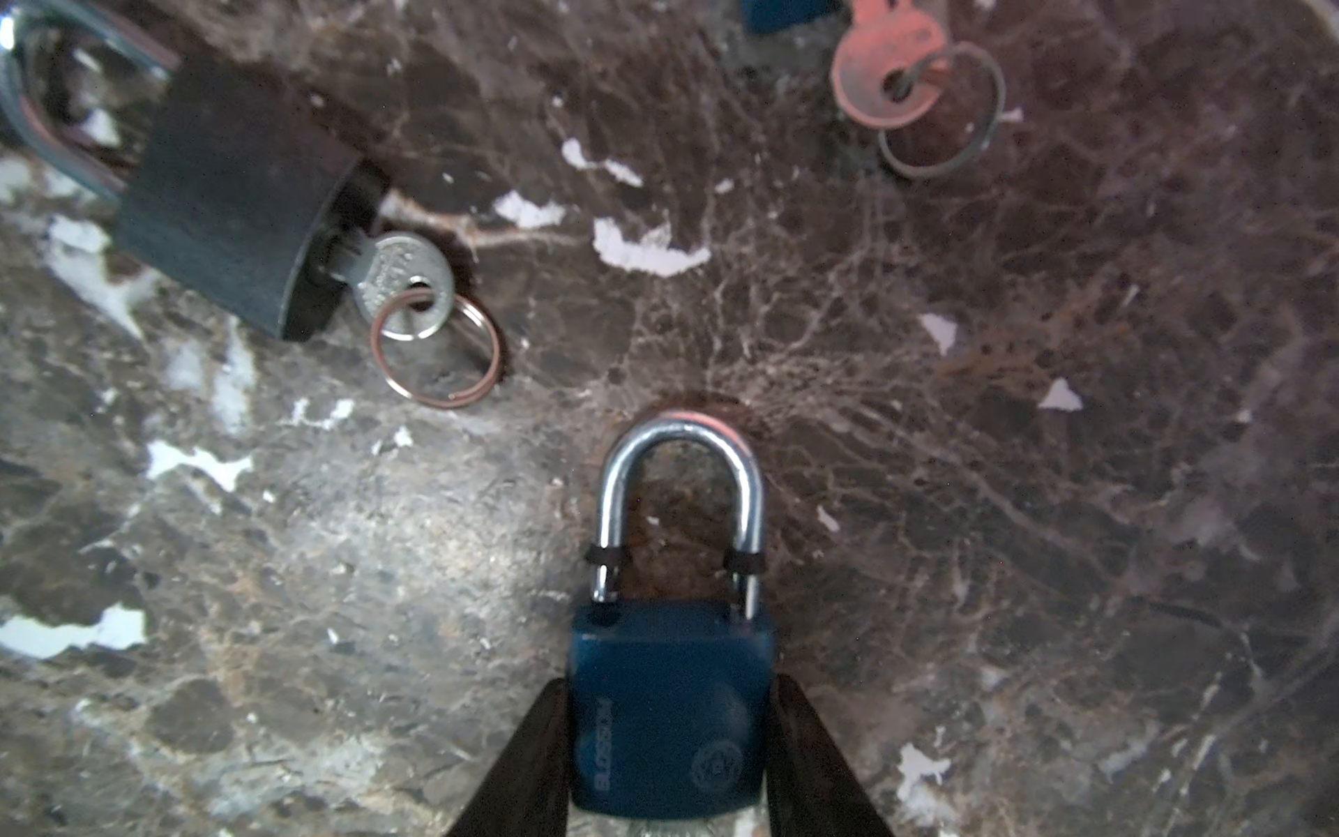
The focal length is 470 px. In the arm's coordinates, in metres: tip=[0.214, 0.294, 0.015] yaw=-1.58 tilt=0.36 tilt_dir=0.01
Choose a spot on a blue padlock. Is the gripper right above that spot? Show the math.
Blue padlock: at (667, 664)
Where the gripper would land: (659, 702)
Offset right in the image ≈ 0.001 m
Offset up in the image ≈ 0.013 m
Image right, in the arm's axes = (cos(yaw), sin(yaw)) = (cos(-1.58), sin(-1.58)) = (-0.009, -1.000)
Image up, in the arm's axes = (-sin(yaw), cos(yaw)) = (1.000, -0.009)
Move = offset right × image right + offset up × image up = 0.001 × (-0.009, -1.000) + 0.013 × (1.000, -0.009) = (0.013, -0.001) m
Goal = tip + move = (0.214, 0.294) + (0.013, -0.001) = (0.227, 0.293) m
Distance to move = √(0.013² + (-0.001)²) = 0.013 m
Lined up (within 0.02 m)? 0.013 < 0.02, so yes
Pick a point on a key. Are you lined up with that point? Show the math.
Key: at (392, 263)
Where the gripper would land: (659, 702)
Offset right in the image ≈ -0.045 m
Offset up in the image ≈ 0.079 m
Image right, in the arm's axes = (cos(yaw), sin(yaw)) = (cos(-1.58), sin(-1.58)) = (-0.009, -1.000)
Image up, in the arm's axes = (-sin(yaw), cos(yaw)) = (1.000, -0.009)
Move = offset right × image right + offset up × image up = -0.045 × (-0.009, -1.000) + 0.079 × (1.000, -0.009) = (0.079, 0.044) m
Goal = tip + move = (0.214, 0.294) + (0.079, 0.044) = (0.293, 0.338) m
Distance to move = √(0.079² + 0.044²) = 0.090 m
Lined up (within 0.02 m)? 0.090 ≥ 0.02, so no
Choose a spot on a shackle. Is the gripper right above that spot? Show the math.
Shackle: at (676, 425)
Where the gripper would land: (659, 702)
Offset right in the image ≈ 0.004 m
Offset up in the image ≈ 0.052 m
Image right, in the arm's axes = (cos(yaw), sin(yaw)) = (cos(-1.58), sin(-1.58)) = (-0.009, -1.000)
Image up, in the arm's axes = (-sin(yaw), cos(yaw)) = (1.000, -0.009)
Move = offset right × image right + offset up × image up = 0.004 × (-0.009, -1.000) + 0.052 × (1.000, -0.009) = (0.052, -0.004) m
Goal = tip + move = (0.214, 0.294) + (0.052, -0.004) = (0.266, 0.290) m
Distance to move = √(0.052² + (-0.004)²) = 0.052 m
Lined up (within 0.02 m)? 0.052 ≥ 0.02, so no
